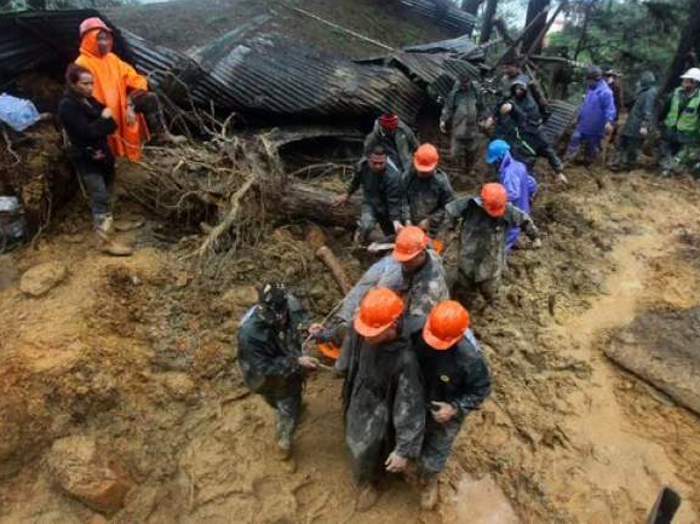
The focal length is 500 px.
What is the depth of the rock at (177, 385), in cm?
408.6
